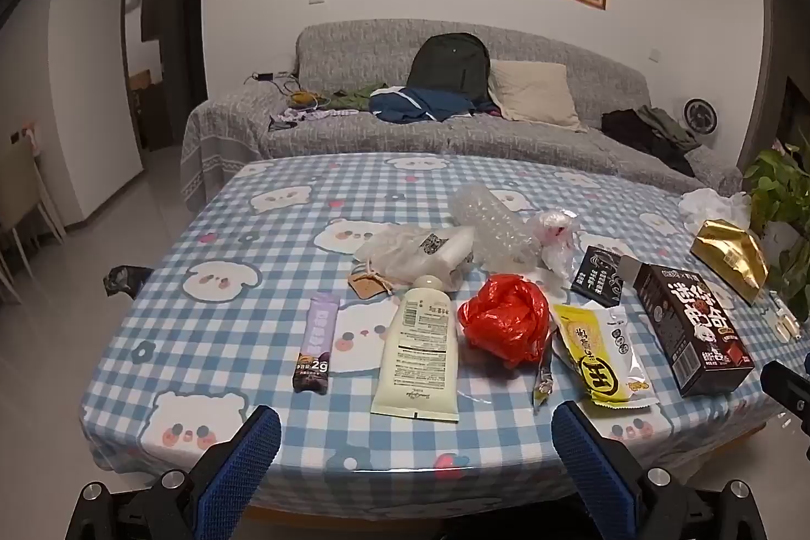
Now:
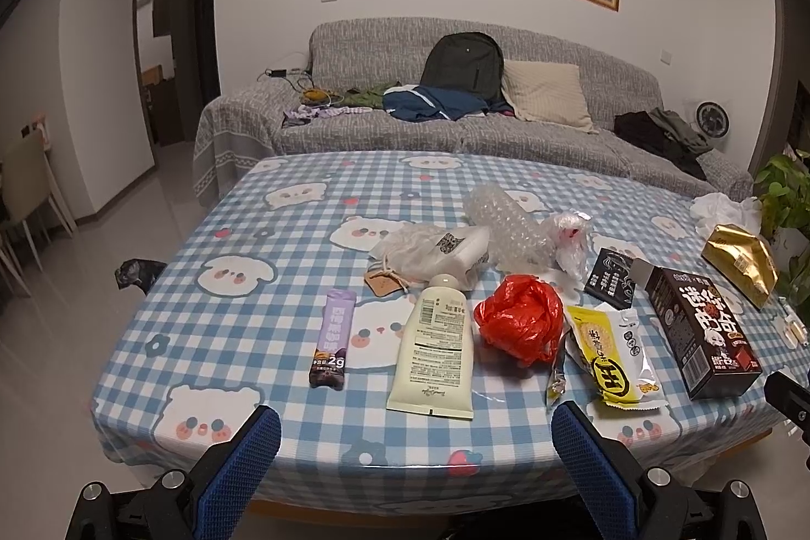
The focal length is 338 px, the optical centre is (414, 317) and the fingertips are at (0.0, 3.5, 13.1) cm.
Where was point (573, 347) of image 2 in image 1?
[560, 346]
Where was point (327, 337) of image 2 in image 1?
[311, 341]
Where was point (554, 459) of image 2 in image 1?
[543, 460]
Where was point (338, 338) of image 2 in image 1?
[321, 342]
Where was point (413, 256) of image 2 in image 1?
[398, 257]
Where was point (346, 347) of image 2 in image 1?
[329, 351]
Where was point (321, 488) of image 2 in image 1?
[308, 493]
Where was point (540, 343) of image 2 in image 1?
[526, 343]
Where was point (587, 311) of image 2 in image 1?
[574, 310]
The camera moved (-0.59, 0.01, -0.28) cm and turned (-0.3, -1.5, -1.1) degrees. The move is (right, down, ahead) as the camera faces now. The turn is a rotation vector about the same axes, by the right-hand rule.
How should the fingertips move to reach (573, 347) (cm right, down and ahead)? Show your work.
Same point in image 1: (560, 346)
Lens distortion: small
Corrected for the turn = (560, 346) rotated by (0.3, 1.5, 1.1) degrees = (570, 347)
Shift in x = 570 - 573 = -3 px, too small to triangulate
Estimated depth: about 27.3 cm
Right of the camera: about 14.0 cm
Down from the camera: about 2.6 cm
Offset = (right, down, depth) - fingertips = (14.0, 2.6, 27.3) - (0.0, 3.5, 13.1) = (14.0, -0.9, 14.2) cm
If I closed now, would that point be between the fingertips? no
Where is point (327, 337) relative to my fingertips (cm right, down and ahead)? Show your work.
Same point in image 1: (311, 341)
Lens distortion: small
Corrected for the turn = (311, 341) rotated by (0.3, 1.5, 1.1) degrees = (320, 337)
Shift in x = 320 - 327 = -7 px, too small to triangulate
Estimated depth: about 27.1 cm
Right of the camera = (x - centre x) * depth / focal length = (327 - 414) * 27.1 / 338 = -7.0 cm
Down from the camera = (y - centre y) * depth / focal length = (337 - 317) * 27.1 / 338 = 1.6 cm
Offset = (right, down, depth) - fingertips = (-7.0, 1.6, 27.1) - (0.0, 3.5, 13.1) = (-7.0, -1.9, 14.0) cm
If I closed now, would that point be between the fingertips? no
